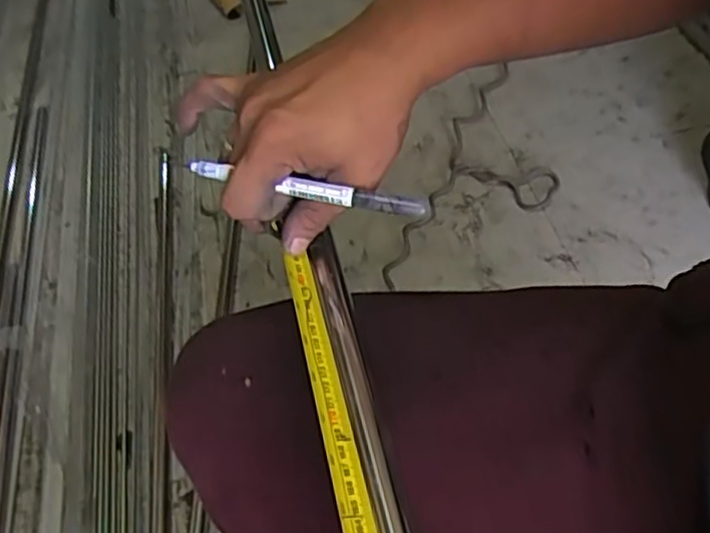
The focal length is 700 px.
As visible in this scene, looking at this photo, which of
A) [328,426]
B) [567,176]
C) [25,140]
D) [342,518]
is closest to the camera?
[342,518]

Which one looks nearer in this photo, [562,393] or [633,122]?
[562,393]

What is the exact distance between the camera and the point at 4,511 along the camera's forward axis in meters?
0.964

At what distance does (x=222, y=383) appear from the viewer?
1.408 feet

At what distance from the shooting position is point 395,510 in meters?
0.353

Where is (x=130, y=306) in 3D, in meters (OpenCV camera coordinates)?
(-0.382, 0.069, 1.199)

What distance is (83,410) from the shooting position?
3.493ft

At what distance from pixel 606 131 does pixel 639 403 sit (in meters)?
1.171

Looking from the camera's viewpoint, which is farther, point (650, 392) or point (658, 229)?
point (658, 229)

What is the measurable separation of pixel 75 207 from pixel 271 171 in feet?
3.403

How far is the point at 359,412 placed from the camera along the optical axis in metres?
0.389

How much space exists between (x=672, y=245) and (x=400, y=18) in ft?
3.237

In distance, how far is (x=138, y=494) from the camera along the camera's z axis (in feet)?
3.233

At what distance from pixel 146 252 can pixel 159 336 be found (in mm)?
181

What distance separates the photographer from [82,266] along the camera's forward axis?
1237 millimetres

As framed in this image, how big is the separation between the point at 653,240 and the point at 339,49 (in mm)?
988

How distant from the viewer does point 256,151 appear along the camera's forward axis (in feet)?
1.306

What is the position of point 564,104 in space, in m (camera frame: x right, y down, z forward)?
(0.420, -0.324, 1.401)

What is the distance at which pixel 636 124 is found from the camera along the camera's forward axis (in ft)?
4.676

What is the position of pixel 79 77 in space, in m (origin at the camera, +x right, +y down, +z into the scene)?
(-0.626, -0.429, 1.601)

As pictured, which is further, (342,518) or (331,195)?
(331,195)

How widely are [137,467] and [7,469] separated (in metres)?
0.184

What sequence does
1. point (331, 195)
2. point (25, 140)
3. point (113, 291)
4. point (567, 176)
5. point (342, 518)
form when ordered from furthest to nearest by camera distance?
point (25, 140) > point (567, 176) > point (113, 291) > point (331, 195) > point (342, 518)
